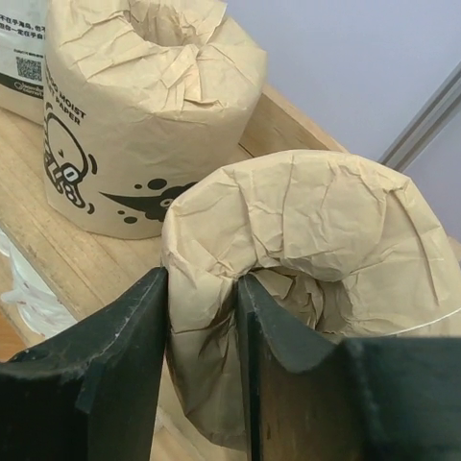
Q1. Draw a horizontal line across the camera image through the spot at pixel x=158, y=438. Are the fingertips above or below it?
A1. Above

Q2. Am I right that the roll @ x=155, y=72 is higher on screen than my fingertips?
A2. Yes

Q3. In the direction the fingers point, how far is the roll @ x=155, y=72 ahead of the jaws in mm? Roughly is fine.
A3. Around 80 millimeters

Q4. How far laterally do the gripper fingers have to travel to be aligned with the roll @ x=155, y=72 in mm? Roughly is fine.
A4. 21 millimeters to the left

